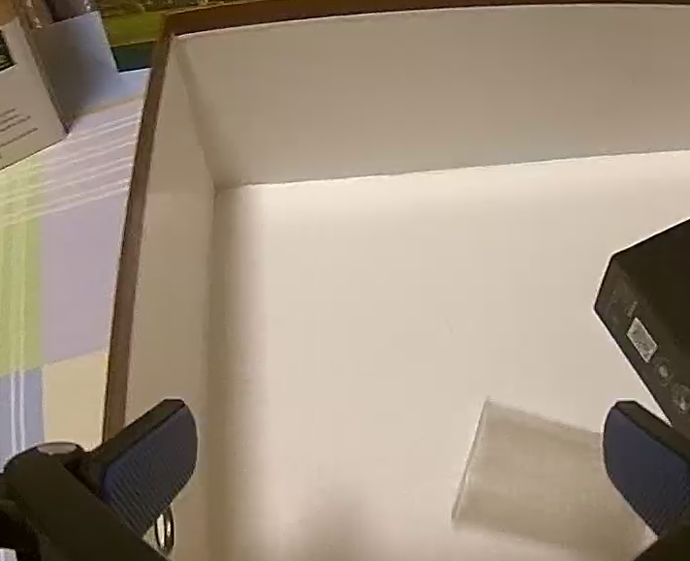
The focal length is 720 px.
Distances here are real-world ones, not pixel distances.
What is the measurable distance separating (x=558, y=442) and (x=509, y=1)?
0.625 feet

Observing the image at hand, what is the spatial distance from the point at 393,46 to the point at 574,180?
128mm

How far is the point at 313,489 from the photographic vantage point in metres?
0.290

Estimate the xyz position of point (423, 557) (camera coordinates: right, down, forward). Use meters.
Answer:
(0.030, 0.110, 0.270)

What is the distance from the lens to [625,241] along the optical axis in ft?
1.139

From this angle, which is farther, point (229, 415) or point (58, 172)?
point (58, 172)

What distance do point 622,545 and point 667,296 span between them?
10.4 cm

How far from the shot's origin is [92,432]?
30.8 centimetres

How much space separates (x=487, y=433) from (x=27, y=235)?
263 mm

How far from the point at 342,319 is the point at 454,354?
0.054 metres

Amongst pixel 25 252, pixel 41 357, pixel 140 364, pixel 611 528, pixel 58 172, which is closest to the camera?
pixel 140 364

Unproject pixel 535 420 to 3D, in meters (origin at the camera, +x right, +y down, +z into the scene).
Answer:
(0.080, 0.061, 0.297)

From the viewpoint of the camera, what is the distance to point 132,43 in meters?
0.423

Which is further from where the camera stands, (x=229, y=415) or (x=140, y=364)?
(x=229, y=415)

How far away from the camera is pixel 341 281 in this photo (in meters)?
0.345

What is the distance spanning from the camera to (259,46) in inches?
11.94

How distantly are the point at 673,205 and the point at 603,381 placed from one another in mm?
116

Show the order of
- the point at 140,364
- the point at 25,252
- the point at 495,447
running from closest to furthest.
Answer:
the point at 140,364 → the point at 495,447 → the point at 25,252

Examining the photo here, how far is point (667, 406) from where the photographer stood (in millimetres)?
283

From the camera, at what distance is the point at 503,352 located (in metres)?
0.318

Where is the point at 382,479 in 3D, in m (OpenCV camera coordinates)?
(0.014, 0.082, 0.290)

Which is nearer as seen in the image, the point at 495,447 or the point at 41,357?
the point at 495,447

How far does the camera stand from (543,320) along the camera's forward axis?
326 millimetres
